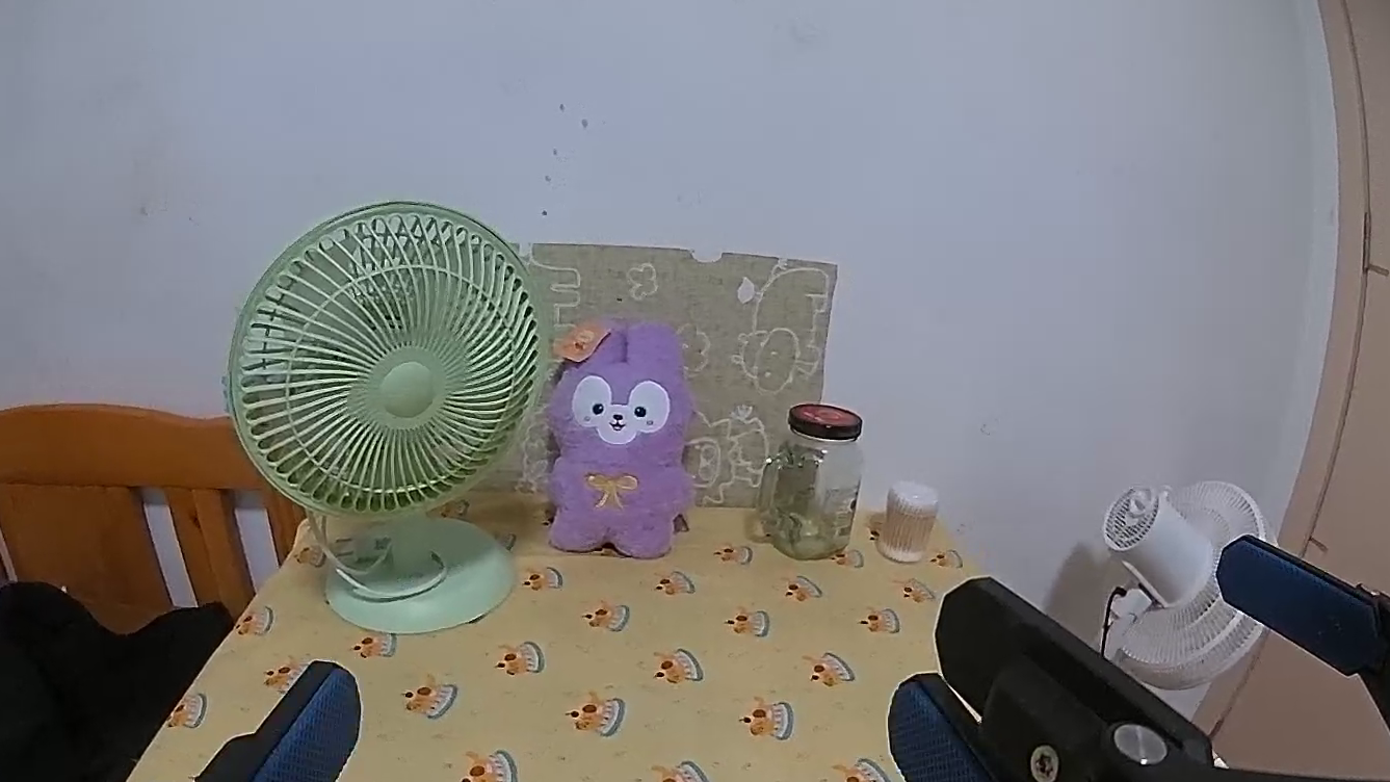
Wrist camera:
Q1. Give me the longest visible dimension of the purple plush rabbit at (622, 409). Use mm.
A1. 222

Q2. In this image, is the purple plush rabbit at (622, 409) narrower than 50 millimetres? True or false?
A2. False.

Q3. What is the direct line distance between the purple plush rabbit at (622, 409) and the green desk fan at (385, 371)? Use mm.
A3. 267

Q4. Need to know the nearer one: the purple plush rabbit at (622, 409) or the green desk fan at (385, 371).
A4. green desk fan

